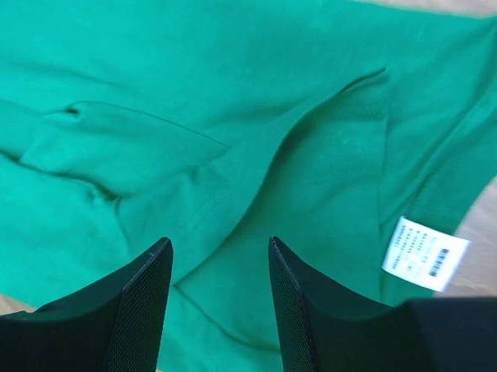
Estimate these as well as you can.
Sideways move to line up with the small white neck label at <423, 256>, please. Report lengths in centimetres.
right: 10.3 cm
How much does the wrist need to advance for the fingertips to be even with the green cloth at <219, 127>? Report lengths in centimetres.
6.8 cm
